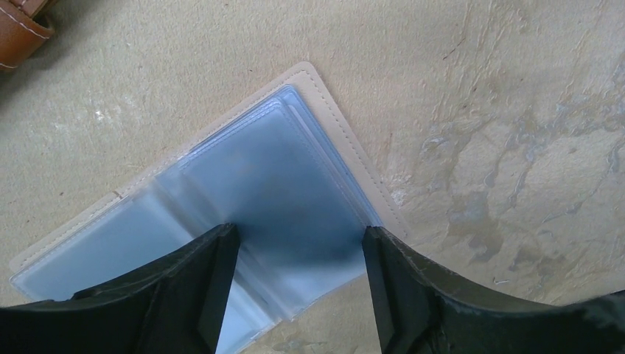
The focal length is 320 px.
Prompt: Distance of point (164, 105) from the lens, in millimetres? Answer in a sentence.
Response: From where the picture was taken, point (164, 105) is about 134 mm away.

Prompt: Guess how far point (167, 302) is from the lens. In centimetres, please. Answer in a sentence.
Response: From the viewpoint of this photo, point (167, 302) is 7.7 cm away.

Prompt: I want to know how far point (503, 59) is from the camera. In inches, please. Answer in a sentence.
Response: The z-distance from the camera to point (503, 59) is 6.0 in.

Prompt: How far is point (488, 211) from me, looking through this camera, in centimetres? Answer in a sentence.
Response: Point (488, 211) appears at a camera distance of 17.6 cm.

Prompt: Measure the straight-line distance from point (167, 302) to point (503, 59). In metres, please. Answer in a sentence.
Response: The real-world distance between point (167, 302) and point (503, 59) is approximately 0.172 m.

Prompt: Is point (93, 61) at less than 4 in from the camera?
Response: No.

